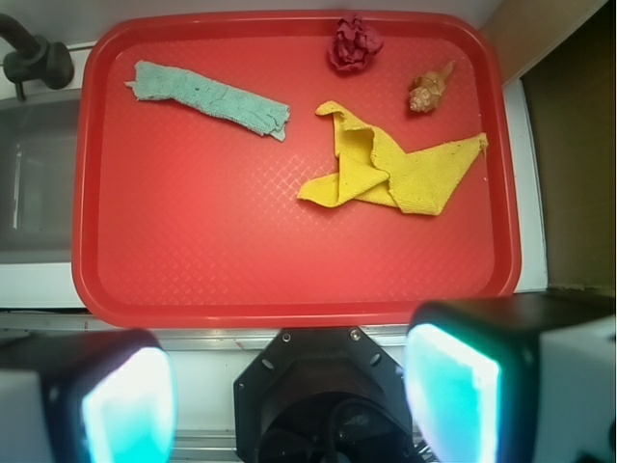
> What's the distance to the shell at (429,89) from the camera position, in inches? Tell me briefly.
11.2 inches, roughly.
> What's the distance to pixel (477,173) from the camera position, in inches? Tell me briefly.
11.9 inches, roughly.
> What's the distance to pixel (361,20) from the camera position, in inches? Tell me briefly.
11.6 inches, roughly.
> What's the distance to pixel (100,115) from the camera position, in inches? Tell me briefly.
11.8 inches, roughly.
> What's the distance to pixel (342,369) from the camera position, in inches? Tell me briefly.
9.5 inches, roughly.
